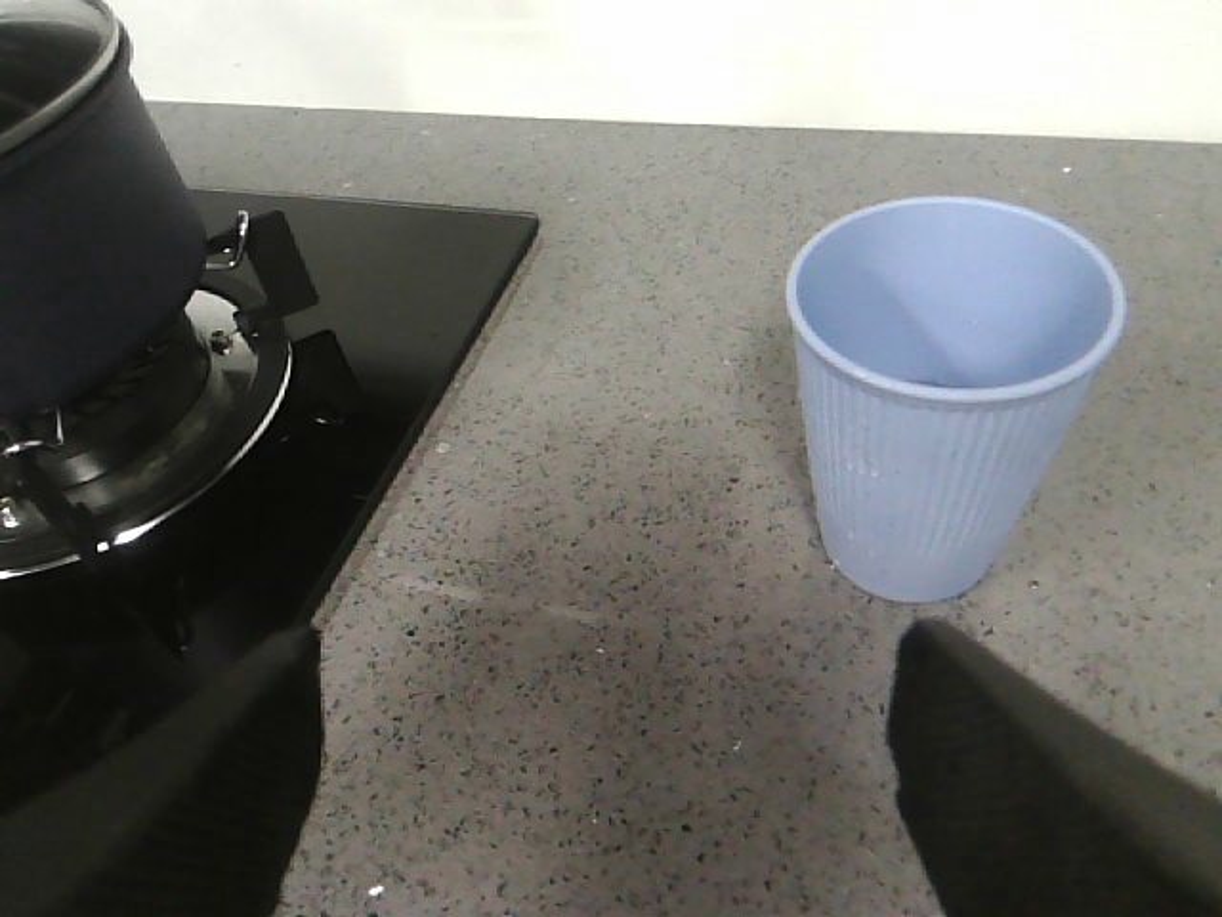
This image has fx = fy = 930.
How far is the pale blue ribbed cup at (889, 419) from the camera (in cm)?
27.6
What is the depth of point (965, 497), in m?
0.25
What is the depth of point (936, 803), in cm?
10.2
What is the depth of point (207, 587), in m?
0.33
